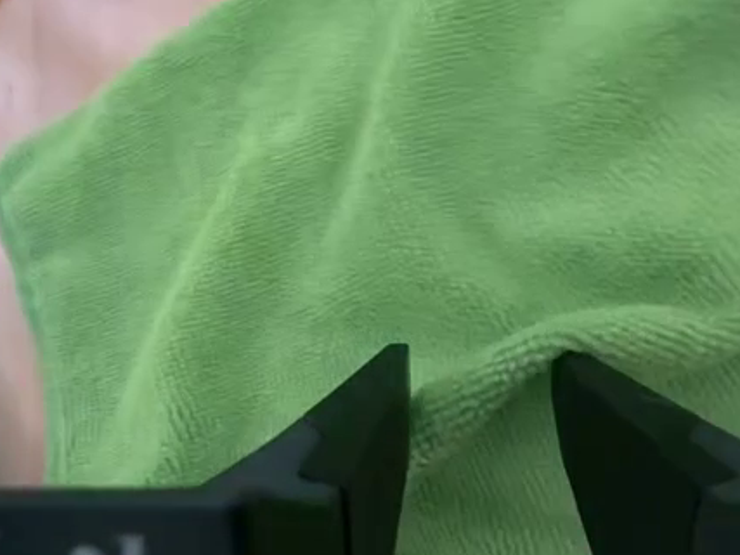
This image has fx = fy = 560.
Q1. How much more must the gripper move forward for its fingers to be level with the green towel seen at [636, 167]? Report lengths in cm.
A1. 2.6 centimetres ahead.

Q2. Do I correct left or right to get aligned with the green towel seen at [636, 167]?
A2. Hmm, right.

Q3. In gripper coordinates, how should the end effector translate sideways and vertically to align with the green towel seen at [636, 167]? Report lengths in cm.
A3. Move 3.2 centimetres to the right and 3.7 centimetres up.

